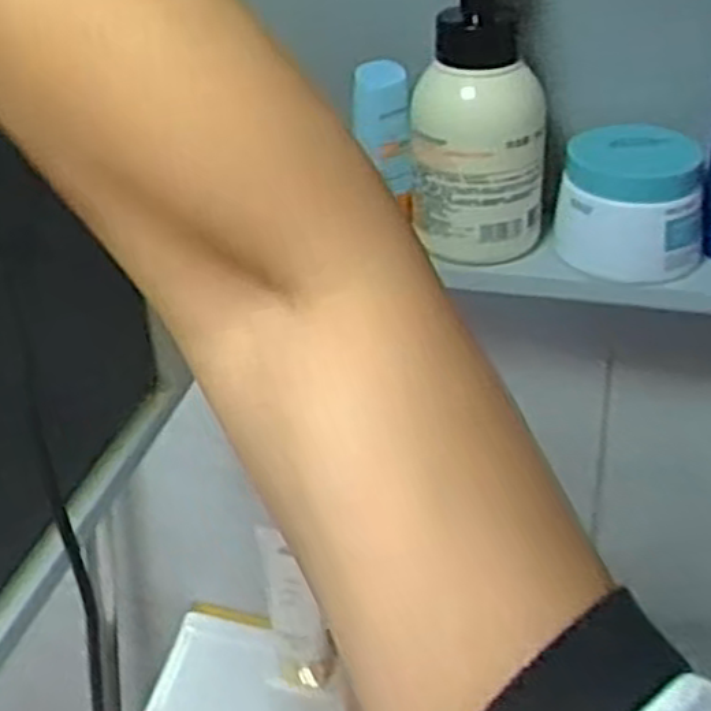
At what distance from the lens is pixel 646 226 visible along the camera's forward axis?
53.9cm

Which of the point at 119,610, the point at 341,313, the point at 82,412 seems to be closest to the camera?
the point at 341,313

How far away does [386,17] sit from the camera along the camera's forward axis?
54.8 cm

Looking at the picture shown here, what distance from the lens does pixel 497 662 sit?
22.3 centimetres

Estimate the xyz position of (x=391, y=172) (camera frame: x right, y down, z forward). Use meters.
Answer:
(0.021, -0.107, 0.573)

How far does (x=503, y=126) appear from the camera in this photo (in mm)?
530

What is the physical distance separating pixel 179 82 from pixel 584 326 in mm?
443

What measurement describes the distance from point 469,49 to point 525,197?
0.089 metres

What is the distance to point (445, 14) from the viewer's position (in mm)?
521

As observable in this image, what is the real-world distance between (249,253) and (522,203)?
1.130 ft

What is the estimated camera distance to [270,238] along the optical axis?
23.4 cm

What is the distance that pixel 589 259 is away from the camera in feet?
1.886

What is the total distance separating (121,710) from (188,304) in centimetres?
73.0

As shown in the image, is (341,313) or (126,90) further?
(341,313)

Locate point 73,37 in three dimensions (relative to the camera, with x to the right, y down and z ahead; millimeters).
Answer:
(-64, -73, 212)

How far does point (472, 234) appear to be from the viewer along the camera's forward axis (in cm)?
55.8

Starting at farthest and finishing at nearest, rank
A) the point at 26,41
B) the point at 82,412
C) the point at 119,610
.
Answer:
the point at 119,610, the point at 82,412, the point at 26,41

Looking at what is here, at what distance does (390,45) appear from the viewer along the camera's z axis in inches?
21.78

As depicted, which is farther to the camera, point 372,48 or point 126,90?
point 372,48

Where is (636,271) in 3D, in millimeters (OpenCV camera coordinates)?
(150, -49, 561)

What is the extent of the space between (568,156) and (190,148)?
1.227 feet

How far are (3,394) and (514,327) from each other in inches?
12.41

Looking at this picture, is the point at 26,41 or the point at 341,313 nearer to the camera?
the point at 26,41
